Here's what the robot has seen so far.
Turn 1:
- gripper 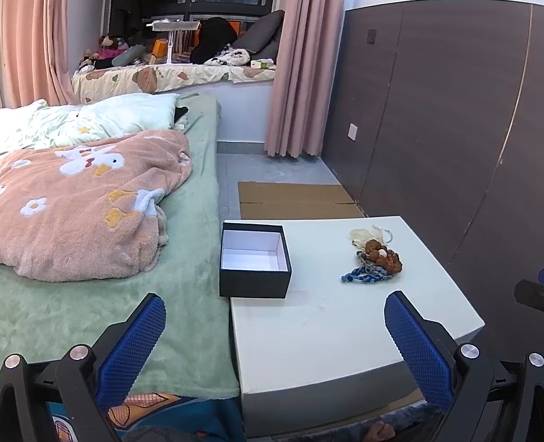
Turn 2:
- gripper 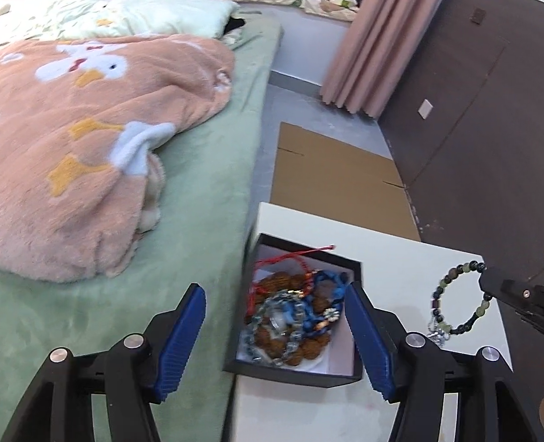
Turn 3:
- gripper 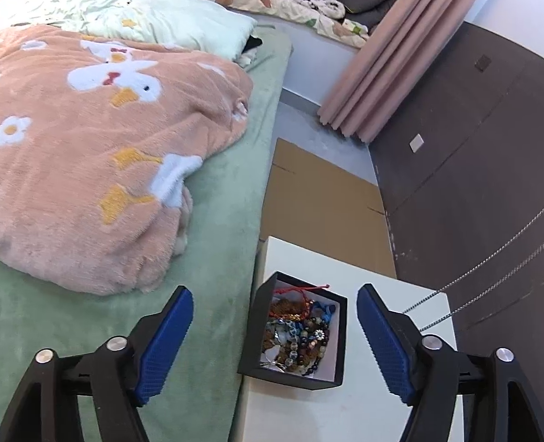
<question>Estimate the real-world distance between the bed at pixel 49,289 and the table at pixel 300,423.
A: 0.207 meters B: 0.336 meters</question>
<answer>B: 0.336 meters</answer>
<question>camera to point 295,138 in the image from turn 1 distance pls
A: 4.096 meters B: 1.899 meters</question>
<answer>B: 1.899 meters</answer>
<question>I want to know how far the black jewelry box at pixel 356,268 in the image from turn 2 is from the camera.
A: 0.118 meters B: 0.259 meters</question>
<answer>B: 0.259 meters</answer>
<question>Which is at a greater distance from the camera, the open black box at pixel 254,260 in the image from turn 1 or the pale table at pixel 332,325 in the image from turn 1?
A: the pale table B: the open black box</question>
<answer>B: the open black box</answer>
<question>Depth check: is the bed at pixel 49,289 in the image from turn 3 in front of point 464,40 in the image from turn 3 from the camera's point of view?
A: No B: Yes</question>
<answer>B: Yes</answer>
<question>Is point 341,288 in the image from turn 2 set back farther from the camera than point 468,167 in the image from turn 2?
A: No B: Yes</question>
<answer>A: No</answer>
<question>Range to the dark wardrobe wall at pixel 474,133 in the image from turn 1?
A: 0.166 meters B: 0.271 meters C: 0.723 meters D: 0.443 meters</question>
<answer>C: 0.723 meters</answer>
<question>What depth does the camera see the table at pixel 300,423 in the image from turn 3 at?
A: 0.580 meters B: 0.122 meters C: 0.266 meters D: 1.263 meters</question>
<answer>C: 0.266 meters</answer>
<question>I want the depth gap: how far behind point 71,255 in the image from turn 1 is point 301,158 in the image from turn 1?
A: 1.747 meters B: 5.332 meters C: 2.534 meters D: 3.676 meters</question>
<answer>A: 1.747 meters</answer>
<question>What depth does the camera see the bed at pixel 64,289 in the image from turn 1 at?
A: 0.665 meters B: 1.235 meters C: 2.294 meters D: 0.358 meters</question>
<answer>D: 0.358 meters</answer>
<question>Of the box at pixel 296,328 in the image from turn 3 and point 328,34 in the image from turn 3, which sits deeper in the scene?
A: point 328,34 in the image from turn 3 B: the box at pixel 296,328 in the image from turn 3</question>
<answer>A: point 328,34 in the image from turn 3</answer>
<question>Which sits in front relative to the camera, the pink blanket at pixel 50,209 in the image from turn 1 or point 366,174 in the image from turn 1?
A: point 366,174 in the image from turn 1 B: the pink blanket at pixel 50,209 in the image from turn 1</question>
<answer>B: the pink blanket at pixel 50,209 in the image from turn 1</answer>
